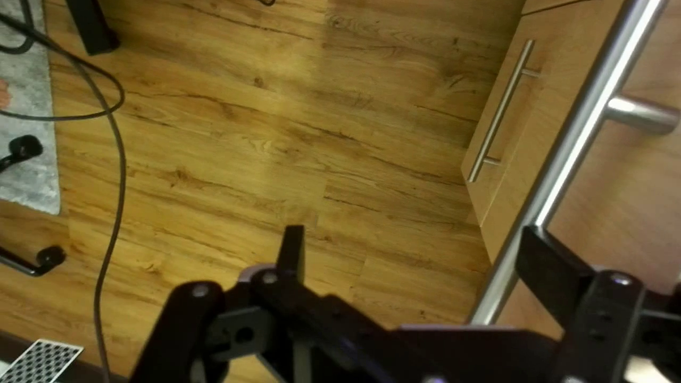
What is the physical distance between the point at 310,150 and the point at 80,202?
30.20 inches

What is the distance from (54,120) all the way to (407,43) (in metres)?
0.99

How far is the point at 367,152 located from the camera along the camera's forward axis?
953mm

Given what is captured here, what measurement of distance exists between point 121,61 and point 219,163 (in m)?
0.35

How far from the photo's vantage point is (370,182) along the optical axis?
0.98 meters

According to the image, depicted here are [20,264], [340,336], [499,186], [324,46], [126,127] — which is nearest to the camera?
[340,336]

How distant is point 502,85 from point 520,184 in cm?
34.5

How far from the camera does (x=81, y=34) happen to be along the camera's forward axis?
92.6cm

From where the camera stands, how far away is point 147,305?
1.31m

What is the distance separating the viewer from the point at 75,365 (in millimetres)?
1457

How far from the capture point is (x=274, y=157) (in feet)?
3.31

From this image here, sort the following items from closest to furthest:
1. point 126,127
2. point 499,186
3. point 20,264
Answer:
point 499,186 < point 126,127 < point 20,264

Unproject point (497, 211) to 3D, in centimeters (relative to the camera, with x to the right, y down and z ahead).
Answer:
(20.3, 2.4, 50.7)

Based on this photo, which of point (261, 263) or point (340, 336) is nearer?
point (340, 336)

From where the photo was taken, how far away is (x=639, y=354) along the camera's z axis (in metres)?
0.12

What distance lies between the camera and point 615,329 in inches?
3.46

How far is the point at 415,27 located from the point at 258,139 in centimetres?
45.9

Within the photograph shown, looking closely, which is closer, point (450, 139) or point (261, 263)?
point (450, 139)

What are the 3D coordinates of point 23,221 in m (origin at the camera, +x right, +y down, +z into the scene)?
(-1.036, 0.091, 1.276)

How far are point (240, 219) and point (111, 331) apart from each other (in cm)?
72.9

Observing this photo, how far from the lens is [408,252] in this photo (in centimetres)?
103.2

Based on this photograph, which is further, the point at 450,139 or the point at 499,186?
the point at 450,139

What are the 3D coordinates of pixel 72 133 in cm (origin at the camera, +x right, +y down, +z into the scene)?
(-75.9, -17.0, 110.7)
